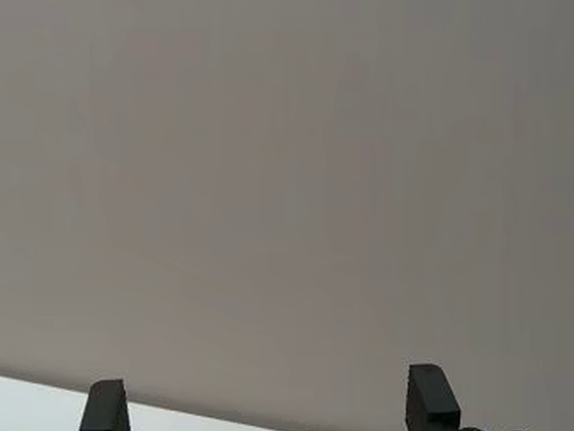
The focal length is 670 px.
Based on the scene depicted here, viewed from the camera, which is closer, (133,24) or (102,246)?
(133,24)

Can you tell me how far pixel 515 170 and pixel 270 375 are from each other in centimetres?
20.7

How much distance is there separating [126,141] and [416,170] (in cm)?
18.1

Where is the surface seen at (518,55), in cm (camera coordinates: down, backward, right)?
(-8.9, -37.6, 12.8)

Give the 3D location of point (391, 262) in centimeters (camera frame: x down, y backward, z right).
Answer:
(2.9, -42.1, 6.5)

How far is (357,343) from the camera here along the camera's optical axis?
440mm

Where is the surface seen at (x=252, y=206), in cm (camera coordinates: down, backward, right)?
(-0.6, -42.2, -2.2)

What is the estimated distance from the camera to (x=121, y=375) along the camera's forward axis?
0.471m

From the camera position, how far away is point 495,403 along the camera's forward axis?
0.440m

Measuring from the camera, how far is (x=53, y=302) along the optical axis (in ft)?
1.519

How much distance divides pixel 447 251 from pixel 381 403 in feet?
0.379

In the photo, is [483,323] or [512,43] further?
[483,323]

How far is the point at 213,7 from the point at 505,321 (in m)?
0.262

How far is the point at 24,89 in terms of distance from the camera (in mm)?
422

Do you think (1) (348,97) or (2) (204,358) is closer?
(1) (348,97)

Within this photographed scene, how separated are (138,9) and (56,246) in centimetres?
17.0

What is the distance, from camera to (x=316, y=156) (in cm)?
40.7

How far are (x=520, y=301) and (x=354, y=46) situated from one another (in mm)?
186

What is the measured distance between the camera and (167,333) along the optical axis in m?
0.457

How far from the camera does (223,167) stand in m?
0.417

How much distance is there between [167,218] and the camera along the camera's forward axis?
43.3 centimetres
